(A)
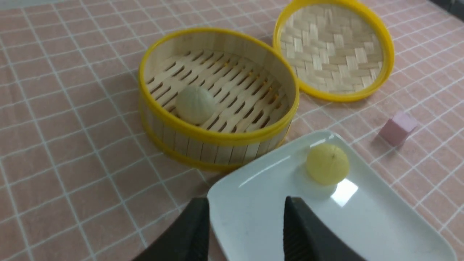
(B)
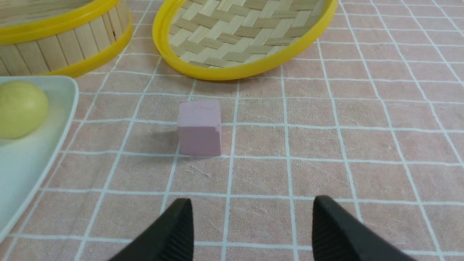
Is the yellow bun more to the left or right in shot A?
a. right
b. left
a. right
